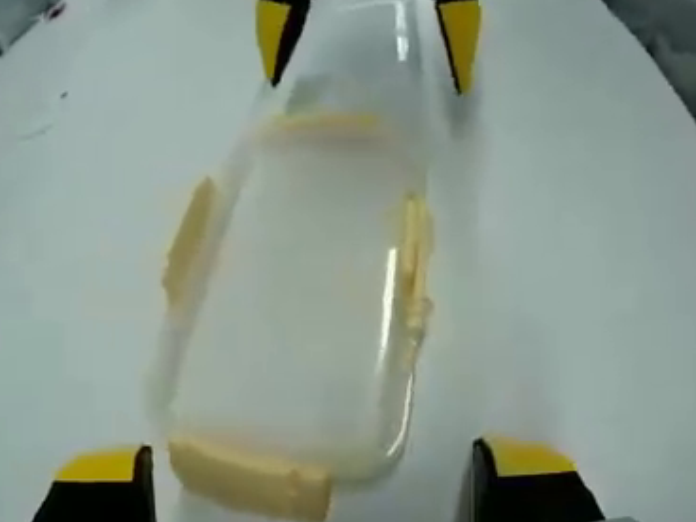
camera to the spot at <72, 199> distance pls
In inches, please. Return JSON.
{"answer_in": 9.4}
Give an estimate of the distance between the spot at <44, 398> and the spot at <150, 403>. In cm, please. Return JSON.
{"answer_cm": 7.6}
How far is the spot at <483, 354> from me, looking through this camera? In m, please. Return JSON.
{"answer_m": 0.153}
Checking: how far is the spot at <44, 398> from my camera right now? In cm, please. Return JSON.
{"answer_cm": 16.3}
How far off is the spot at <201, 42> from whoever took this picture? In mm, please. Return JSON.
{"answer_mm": 330}
